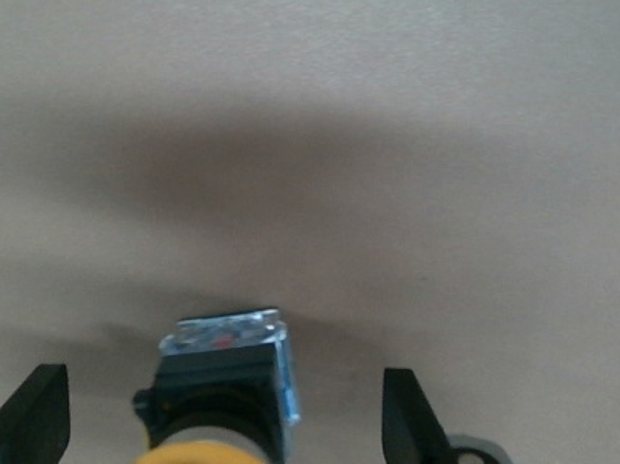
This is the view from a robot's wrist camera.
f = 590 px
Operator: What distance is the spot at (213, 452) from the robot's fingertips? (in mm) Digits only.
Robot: 52
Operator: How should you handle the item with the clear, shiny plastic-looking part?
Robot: Grip it gently by its sturdier dark body so the clear part doesn't crack.
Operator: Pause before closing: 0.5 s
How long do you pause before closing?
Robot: I pause for 0.5 s before closing.
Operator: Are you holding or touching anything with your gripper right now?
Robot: No, my fingers are open and there's a visible gap on either side of the item between them.
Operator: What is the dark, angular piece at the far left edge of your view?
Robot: One of your gripper's fingers
